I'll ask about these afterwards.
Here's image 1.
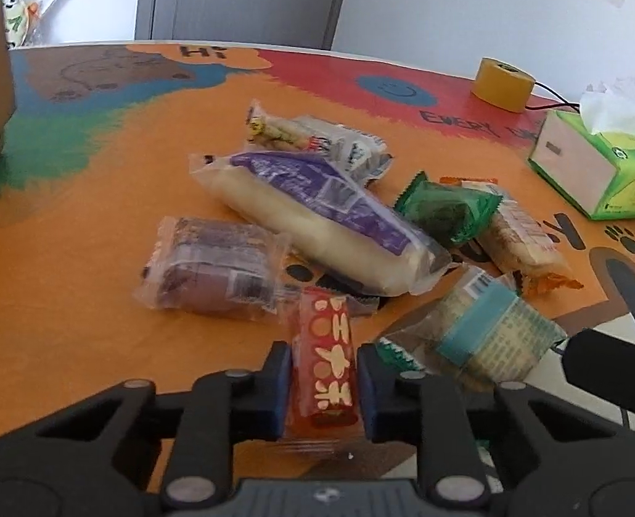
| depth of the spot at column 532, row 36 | 906 millimetres |
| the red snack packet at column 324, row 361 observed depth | 136 millimetres |
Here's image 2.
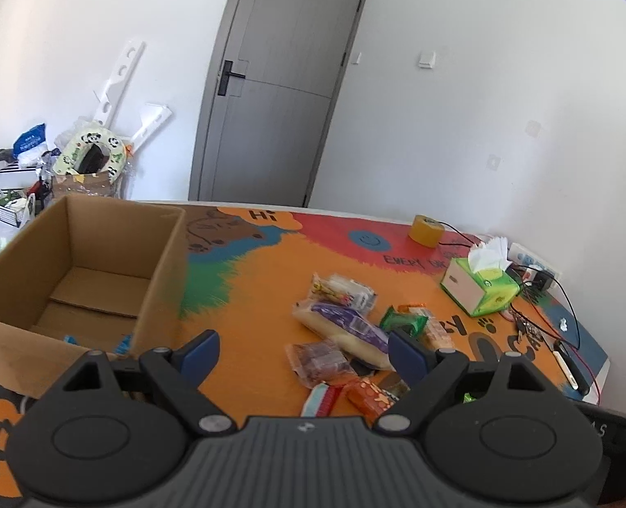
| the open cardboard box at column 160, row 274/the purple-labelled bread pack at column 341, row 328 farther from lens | the purple-labelled bread pack |
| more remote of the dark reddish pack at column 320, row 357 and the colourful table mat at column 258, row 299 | the colourful table mat |
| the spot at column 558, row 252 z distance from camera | 676 millimetres |
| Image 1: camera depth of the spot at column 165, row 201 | 235 millimetres |
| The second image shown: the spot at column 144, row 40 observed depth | 1235 millimetres |
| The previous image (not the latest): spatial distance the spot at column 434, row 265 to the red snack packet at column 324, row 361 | 84 millimetres |
